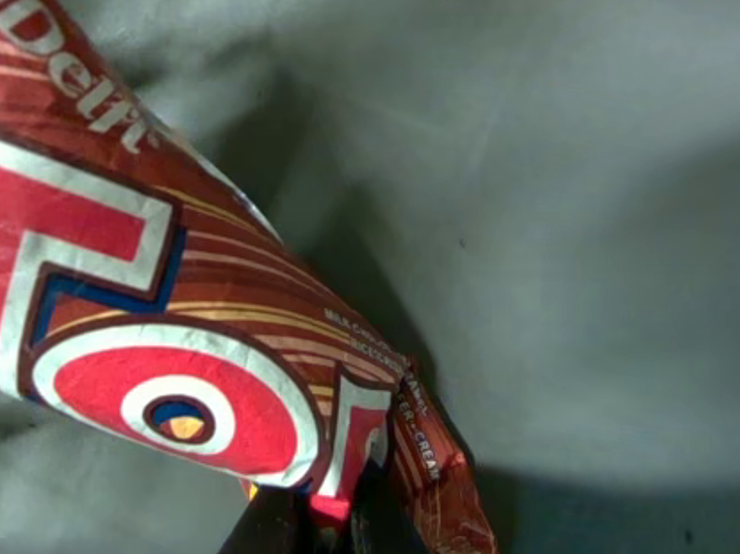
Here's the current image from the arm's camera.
What is the true 3D distance from the spot at pixel x=682, y=417 to the spot at pixel x=106, y=464?
(A) 0.683 m
(B) 0.359 m
(C) 0.099 m
(D) 0.189 m
(C) 0.099 m
Depth to the spot at pixel x=482, y=501, please.
(A) 0.050 m
(B) 0.186 m
(C) 0.097 m
(C) 0.097 m
How far back from the lens is the spot at pixel x=715, y=323?
(A) 0.026 m
(B) 0.048 m
(C) 0.090 m
(D) 0.167 m
(C) 0.090 m
What's the distance to the spot at pixel x=229, y=517 from the camera position?
(A) 0.051 m
(B) 0.103 m
(B) 0.103 m
How far back from the lens is the spot at pixel x=411, y=440?
(A) 0.153 m
(B) 0.260 m
(C) 0.091 m
(C) 0.091 m
What's the camera's distance to the spot at pixel x=270, y=134?
(A) 0.096 m
(B) 0.059 m
(A) 0.096 m
